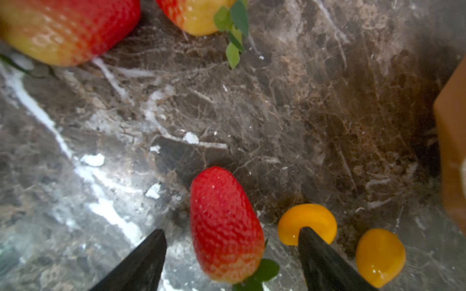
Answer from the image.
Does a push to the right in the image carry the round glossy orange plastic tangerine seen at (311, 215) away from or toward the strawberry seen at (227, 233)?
away from
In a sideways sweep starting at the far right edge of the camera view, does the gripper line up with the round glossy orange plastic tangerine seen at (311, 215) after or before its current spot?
before
